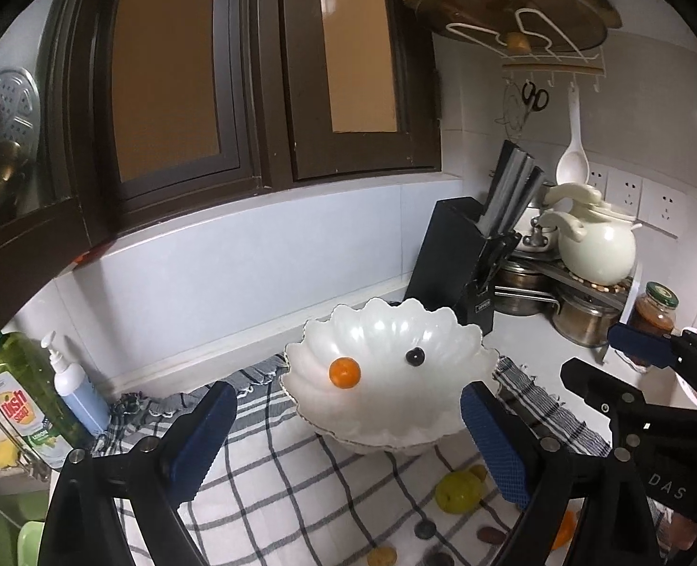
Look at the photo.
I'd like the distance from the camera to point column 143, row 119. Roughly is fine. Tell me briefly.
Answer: It's roughly 36cm from the lens.
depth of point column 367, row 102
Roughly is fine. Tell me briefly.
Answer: It's roughly 50cm from the lens.
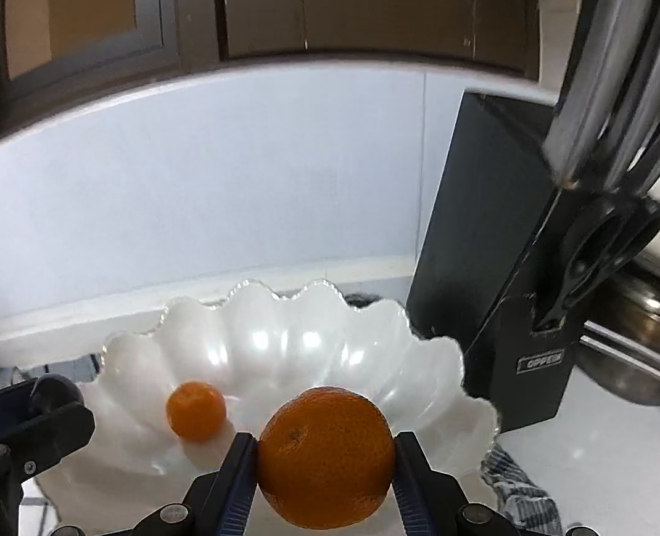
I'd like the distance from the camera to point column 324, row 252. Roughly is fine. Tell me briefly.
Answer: It's roughly 37cm from the lens.
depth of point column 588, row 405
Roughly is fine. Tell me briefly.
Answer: It's roughly 27cm from the lens.
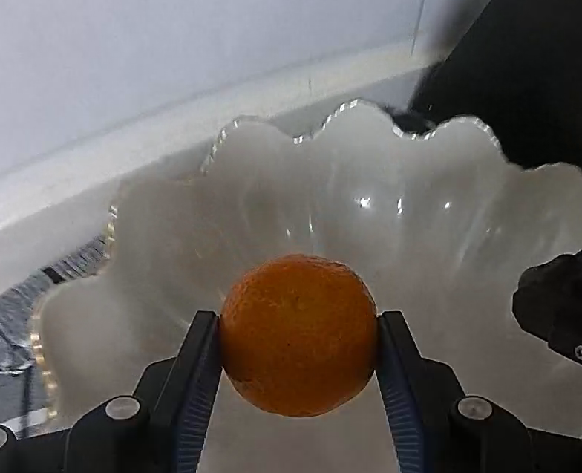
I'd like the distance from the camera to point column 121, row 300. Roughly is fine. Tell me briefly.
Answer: It's roughly 18cm from the lens.
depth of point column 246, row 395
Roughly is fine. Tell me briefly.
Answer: It's roughly 11cm from the lens.
